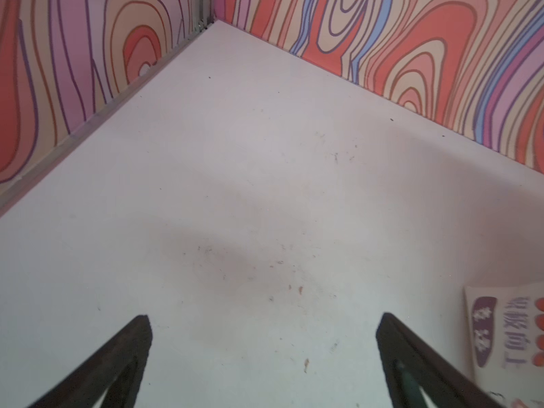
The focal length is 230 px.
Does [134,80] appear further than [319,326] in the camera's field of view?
Yes

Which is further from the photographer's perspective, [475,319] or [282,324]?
[475,319]

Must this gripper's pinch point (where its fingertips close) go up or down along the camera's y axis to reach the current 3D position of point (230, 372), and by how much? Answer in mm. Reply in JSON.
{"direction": "down", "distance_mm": 91}

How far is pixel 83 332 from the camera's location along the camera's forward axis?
0.187 meters

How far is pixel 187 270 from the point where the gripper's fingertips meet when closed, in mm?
160

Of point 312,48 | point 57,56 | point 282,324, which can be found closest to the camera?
point 282,324

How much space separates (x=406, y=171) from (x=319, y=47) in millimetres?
296

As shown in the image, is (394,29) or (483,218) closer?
(483,218)

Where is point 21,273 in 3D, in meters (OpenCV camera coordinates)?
(-0.226, 0.058, 0.193)

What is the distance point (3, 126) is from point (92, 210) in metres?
0.137

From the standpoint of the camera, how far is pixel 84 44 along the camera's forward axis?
0.924 feet

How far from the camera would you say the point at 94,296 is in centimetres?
20.0

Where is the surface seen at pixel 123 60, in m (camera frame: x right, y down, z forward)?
(-0.237, -0.215, 0.348)

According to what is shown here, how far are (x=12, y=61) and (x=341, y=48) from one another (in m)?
0.504

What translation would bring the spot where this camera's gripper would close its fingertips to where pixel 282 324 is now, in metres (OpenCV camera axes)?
(0.015, 0.064, 0.138)

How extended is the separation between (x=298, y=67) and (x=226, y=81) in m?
0.159

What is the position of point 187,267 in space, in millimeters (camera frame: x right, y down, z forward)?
(-88, 61, 232)

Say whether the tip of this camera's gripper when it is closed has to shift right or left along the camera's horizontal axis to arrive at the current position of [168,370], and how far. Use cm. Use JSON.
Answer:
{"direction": "left", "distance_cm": 8.3}

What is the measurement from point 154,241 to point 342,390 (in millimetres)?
229

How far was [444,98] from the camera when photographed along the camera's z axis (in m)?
0.478

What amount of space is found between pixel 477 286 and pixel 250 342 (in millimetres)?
299

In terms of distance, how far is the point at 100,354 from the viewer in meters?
0.072

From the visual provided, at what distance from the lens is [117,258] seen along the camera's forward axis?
0.719 feet

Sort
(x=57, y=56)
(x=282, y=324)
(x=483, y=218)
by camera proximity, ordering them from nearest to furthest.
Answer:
(x=282, y=324)
(x=57, y=56)
(x=483, y=218)

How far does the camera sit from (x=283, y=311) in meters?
0.238

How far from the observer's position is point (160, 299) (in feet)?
0.700

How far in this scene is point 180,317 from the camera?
0.211 metres
